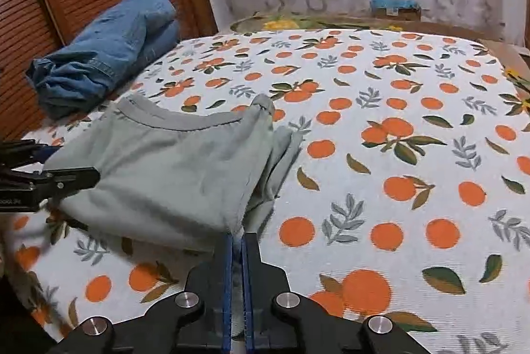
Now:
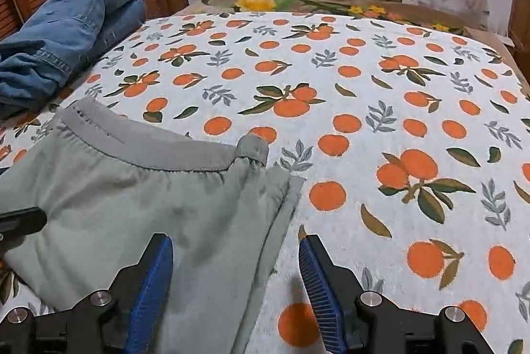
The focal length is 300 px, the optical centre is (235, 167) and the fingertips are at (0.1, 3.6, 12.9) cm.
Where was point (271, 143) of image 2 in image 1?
[280, 119]
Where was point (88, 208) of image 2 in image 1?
[136, 163]
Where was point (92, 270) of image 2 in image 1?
[137, 200]
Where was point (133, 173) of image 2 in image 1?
[174, 136]
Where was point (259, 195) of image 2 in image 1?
[268, 129]
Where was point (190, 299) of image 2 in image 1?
[210, 192]
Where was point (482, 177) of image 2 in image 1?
[455, 134]
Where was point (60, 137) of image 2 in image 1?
[114, 119]
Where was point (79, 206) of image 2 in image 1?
[129, 164]
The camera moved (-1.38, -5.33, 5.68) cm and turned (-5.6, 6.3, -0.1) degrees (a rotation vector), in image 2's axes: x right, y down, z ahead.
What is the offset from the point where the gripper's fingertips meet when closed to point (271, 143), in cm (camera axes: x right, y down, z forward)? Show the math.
Same point in image 1: (280, 119)
Lens distortion: small
With the camera's turn undone = (280, 119) rotated by (5.6, -6.3, 0.1) degrees = (247, 89)
Shift in y = 89 − 143 = -54 px
Pixels from centre = 89 − 167 = -78 px
Depth = (focal length × move down − pixels from centre × move ahead) / shift = (300 × (-5.33) − (-78) × 5.68) / (-54) = (-1599 − (-443.04)) / (-54) = -1155.96 / (-54) = 21.4 cm
Right of the camera = (x − centre x) × depth / focal length = (271 − 235) × 21.4 / 300 = 2.6 cm
Down from the camera = (y − centre y) × depth / focal length = (143 − 167) × 21.4 / 300 = -1.7 cm
Offset = (right, down, depth) − fingertips = (2.6, -1.7, 21.4) − (0.1, 3.6, 12.9) = (2.5, -5.3, 8.5) cm
Between the fingers? no
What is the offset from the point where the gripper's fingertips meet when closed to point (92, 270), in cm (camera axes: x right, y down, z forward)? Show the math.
Same point in image 1: (137, 200)
Lens distortion: too large to triangulate
Estimated depth ≈ 13.9 cm
Right of the camera ≈ -7.6 cm
Down from the camera ≈ 5.4 cm
Offset = (right, down, depth) − fingertips = (-7.6, 5.4, 13.9) − (0.1, 3.6, 12.9) = (-7.7, 1.8, 1.0) cm
Between the fingers? no
